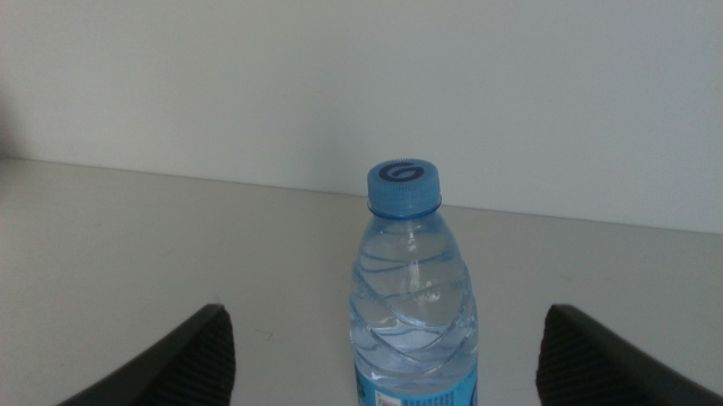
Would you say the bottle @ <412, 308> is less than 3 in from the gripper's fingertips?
Nope
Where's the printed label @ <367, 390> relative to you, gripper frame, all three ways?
0.1 in to the left, then 4.3 in down, then 4.5 in forward
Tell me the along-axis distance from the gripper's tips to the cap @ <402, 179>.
4.0 in
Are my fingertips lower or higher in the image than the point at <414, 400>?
Higher
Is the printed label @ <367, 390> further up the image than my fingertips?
Nope
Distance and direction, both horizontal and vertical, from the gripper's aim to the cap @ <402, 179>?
0.4 in to the right, then 0.3 in up
